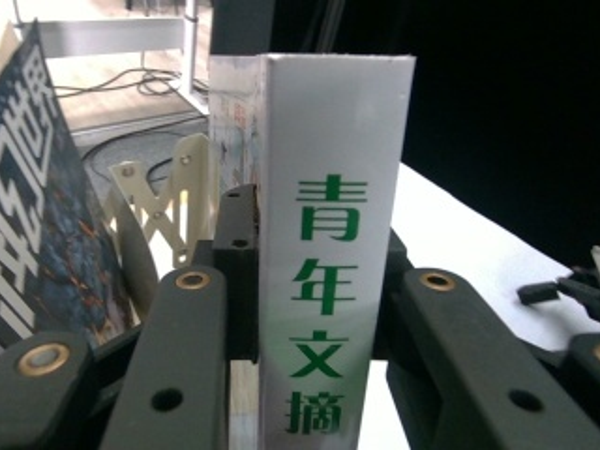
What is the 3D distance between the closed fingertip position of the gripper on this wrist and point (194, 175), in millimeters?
250

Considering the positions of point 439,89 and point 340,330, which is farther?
point 439,89

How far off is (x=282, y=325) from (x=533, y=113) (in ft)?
4.467

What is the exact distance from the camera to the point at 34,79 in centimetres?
20.3

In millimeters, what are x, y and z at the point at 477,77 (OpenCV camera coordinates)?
(547, -458, 1309)

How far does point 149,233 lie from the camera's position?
0.361 meters

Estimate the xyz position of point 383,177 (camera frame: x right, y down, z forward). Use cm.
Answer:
(1.3, -0.8, 6.6)

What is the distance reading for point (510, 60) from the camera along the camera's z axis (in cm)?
122.0

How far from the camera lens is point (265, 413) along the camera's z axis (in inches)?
3.27

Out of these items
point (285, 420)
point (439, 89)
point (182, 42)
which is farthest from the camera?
point (182, 42)

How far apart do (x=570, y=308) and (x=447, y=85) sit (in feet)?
3.397

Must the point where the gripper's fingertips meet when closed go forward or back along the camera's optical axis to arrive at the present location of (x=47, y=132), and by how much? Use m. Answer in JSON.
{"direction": "forward", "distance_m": 0.098}

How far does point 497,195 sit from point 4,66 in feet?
4.701

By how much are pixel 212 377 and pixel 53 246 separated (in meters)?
0.161

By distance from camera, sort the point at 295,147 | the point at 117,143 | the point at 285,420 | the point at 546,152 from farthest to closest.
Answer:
the point at 117,143, the point at 546,152, the point at 285,420, the point at 295,147

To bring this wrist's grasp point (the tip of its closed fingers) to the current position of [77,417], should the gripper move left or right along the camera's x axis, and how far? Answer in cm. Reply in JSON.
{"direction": "left", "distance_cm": 3.0}

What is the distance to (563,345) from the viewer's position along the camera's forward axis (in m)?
0.481

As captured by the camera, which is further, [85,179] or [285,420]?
[85,179]

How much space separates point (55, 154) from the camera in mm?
215

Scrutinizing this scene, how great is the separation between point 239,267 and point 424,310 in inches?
1.39

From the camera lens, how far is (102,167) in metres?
1.558

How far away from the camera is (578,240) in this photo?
123.4cm

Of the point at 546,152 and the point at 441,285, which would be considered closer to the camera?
the point at 441,285

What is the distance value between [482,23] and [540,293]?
1.035 metres

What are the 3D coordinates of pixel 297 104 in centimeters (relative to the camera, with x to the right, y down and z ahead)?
(-0.1, -1.8, 6.0)

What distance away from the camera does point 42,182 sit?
0.185 metres

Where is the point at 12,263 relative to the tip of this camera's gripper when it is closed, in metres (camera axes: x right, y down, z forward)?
(-0.100, 0.006, 0.019)
